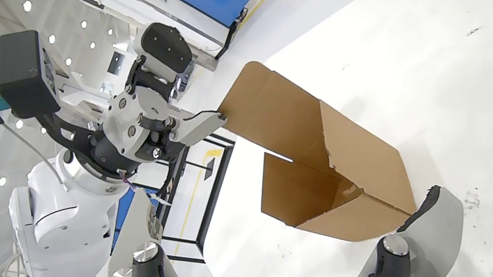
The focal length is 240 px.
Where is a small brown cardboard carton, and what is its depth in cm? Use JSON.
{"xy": [369, 187], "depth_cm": 17.8}
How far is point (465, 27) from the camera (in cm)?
21.9
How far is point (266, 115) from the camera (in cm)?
21.4
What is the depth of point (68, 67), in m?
4.170
